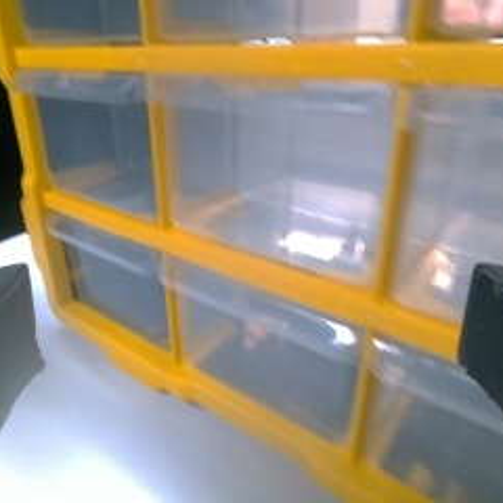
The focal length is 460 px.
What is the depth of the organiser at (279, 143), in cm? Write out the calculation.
Actual size ≈ 8.1 cm
Edge pixels: (269, 257), (277, 81)
Apparent size = √((277 − 269)² + (257 − 81)²) = 176 px
Depth = focal length × actual size ÷ apparent size = 460 × 8.1 ÷ 176 = 21.2 cm
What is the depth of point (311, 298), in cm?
20.0
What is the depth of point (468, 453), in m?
0.19
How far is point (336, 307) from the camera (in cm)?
19.2
